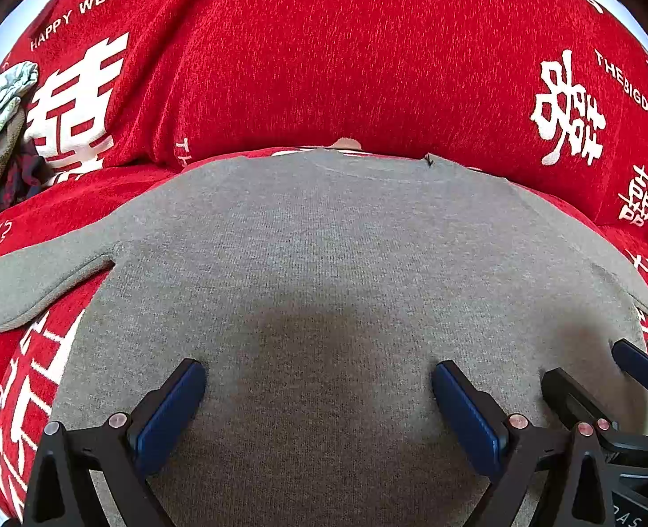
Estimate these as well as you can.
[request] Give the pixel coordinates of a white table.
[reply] This image doesn't seem to have a white table in it.
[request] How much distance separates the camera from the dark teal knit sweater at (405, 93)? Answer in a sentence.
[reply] I can't tell, because I don't see any dark teal knit sweater.
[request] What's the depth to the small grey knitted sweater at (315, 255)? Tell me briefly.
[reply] Maybe 15.9 cm.
